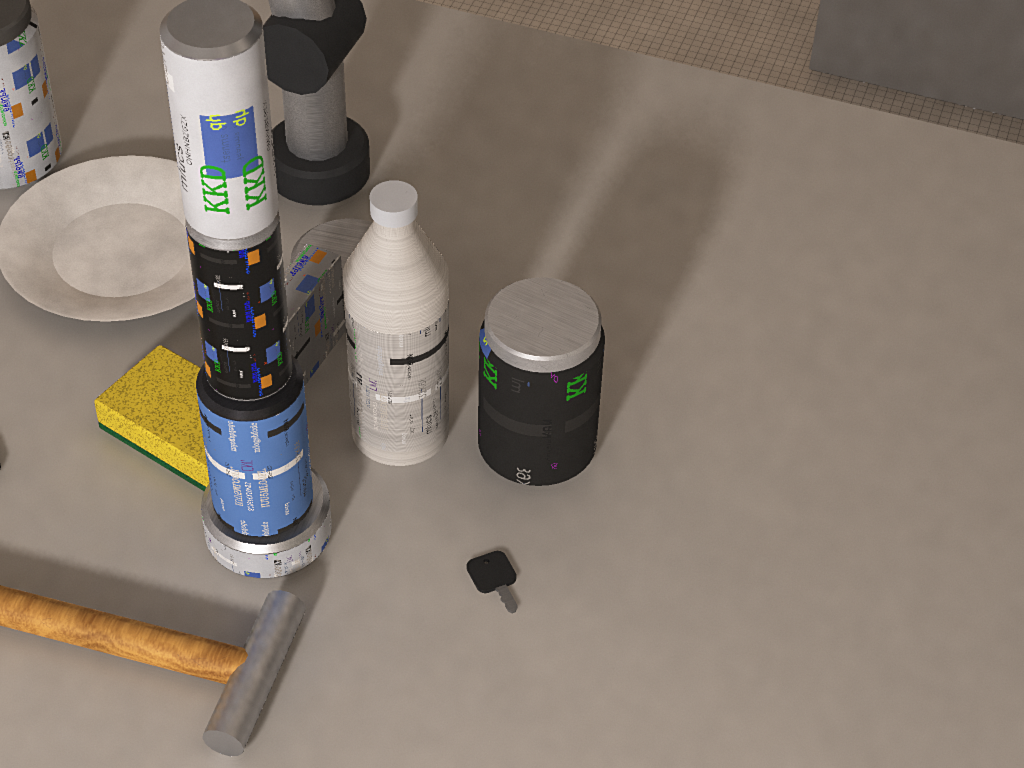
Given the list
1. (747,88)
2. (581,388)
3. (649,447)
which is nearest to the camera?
(581,388)

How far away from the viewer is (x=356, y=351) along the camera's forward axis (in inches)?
51.20

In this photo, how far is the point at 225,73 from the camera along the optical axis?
100.6 centimetres

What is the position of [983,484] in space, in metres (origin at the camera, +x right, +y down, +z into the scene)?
(0.329, 0.070, 1.368)

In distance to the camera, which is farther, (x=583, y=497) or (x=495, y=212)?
(x=495, y=212)

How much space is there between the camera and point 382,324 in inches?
49.82

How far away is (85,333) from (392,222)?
0.334 m

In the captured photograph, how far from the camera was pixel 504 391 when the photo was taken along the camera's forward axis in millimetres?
1292

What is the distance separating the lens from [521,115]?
5.343 ft

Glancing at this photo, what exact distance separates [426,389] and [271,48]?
30.7 centimetres

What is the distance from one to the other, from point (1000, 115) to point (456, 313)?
1.566 meters

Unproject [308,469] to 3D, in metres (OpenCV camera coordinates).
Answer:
(-0.131, 0.055, 1.265)

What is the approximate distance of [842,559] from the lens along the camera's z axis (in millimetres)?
1321

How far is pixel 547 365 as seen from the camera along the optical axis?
126.7 centimetres

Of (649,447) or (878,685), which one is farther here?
(649,447)

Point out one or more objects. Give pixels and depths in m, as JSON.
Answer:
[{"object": "key", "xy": [494, 576], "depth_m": 1.301}, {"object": "can", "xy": [220, 117], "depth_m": 1.026}]

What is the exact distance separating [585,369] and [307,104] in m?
0.354

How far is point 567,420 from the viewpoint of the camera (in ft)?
4.288
